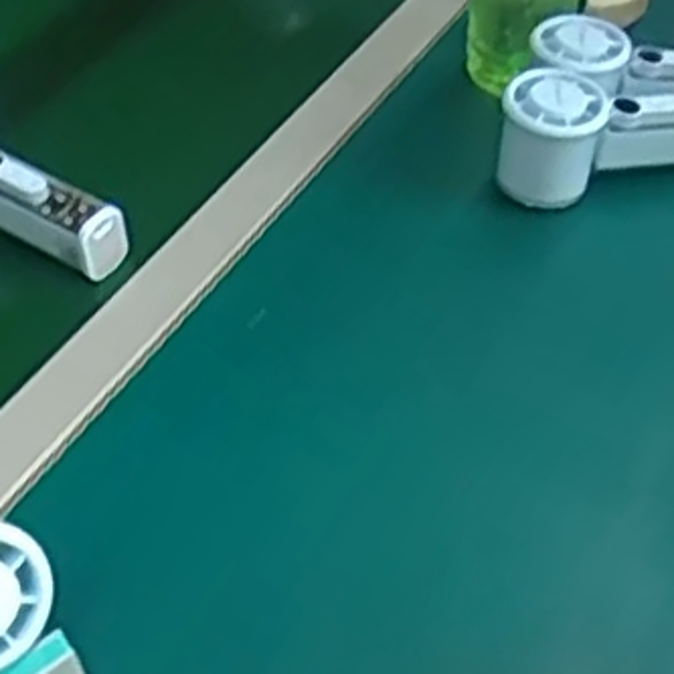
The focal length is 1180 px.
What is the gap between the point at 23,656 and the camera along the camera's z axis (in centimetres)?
45.4

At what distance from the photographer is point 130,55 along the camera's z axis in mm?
1049

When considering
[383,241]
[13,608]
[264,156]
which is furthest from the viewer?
[264,156]

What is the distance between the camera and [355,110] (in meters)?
0.817

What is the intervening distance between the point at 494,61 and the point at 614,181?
0.111 metres

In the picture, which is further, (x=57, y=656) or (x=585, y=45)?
(x=585, y=45)

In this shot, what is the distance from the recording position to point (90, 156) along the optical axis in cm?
112.5

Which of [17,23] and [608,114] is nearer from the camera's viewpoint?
[608,114]

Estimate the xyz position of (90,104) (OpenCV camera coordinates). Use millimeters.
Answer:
(-231, -218, 1095)

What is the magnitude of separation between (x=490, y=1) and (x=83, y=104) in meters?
0.527

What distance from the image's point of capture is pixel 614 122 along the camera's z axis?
2.072ft

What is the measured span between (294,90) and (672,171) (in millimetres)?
426

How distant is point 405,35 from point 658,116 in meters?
0.202

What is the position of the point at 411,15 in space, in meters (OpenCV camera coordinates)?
(0.049, -0.210, 0.755)

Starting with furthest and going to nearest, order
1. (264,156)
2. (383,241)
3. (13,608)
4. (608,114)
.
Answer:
1. (264,156)
2. (383,241)
3. (608,114)
4. (13,608)

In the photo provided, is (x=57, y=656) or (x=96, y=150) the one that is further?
(x=96, y=150)

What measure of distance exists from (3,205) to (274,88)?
415mm

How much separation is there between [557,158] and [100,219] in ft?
0.802

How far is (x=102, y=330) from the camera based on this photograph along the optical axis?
903 millimetres

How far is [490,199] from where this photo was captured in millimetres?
673

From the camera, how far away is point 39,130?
3.654 ft

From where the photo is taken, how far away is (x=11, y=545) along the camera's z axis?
0.449m

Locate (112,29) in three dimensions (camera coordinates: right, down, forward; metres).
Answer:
(-0.199, -0.273, 1.033)
